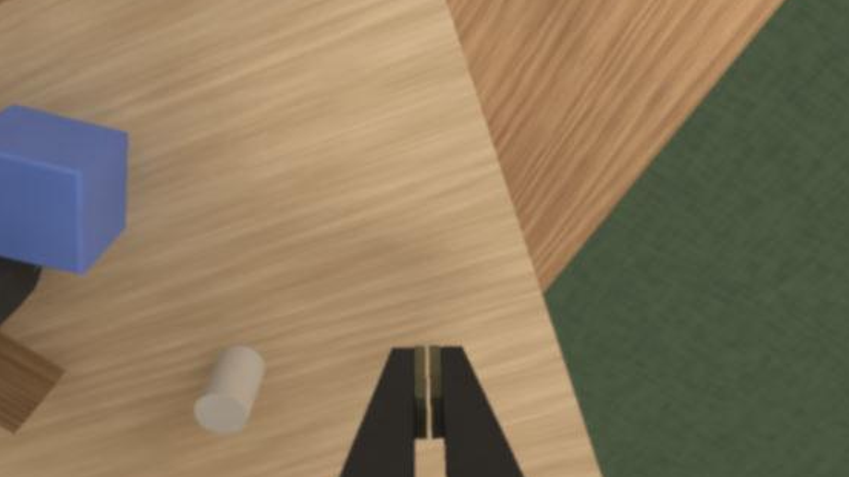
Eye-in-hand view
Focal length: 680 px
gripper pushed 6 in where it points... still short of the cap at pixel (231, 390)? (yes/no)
no
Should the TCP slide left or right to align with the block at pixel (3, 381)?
left
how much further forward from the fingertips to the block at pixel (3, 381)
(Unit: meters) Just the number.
0.080
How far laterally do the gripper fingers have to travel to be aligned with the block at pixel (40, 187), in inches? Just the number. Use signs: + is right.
-4.0
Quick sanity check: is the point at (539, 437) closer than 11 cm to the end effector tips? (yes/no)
no
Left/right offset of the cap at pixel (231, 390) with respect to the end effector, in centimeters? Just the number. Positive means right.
-6.6
